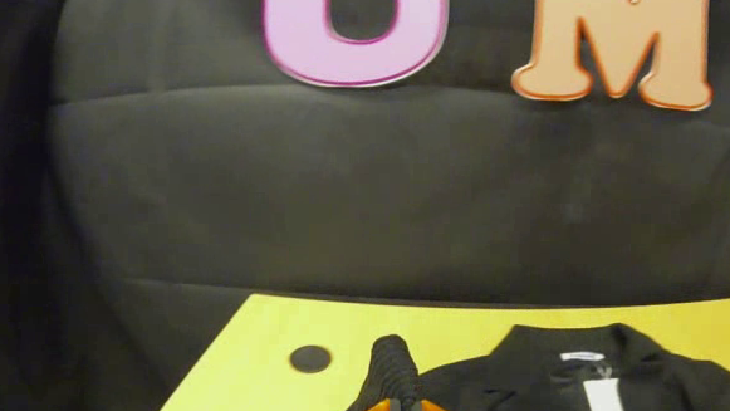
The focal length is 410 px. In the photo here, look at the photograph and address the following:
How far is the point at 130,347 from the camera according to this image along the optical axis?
0.68 meters

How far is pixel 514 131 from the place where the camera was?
0.51 m

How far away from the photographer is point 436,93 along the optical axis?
514mm

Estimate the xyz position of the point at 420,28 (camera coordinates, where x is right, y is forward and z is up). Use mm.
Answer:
(69, 487, 273)

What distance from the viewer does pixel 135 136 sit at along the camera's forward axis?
23.37 inches

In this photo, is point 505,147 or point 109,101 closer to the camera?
point 505,147

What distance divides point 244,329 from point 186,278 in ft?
0.72

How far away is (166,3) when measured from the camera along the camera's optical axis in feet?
1.77

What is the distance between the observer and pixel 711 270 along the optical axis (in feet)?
1.64

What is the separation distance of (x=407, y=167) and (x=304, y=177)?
5.89 inches

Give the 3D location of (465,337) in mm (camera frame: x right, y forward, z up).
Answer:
(120, 449, -183)

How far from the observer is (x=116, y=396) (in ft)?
1.94

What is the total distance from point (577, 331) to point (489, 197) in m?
0.24

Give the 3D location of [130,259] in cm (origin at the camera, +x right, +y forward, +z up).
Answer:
(-43.5, 63.5, -10.7)

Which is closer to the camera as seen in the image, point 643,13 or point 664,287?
point 643,13

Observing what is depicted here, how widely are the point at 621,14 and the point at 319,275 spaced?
2.078ft

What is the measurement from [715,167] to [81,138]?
1.12 m

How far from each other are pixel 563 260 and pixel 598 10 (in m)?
0.43

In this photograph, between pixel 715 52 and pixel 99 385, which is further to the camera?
pixel 99 385

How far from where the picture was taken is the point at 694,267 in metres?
0.51

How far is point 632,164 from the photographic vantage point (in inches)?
19.27
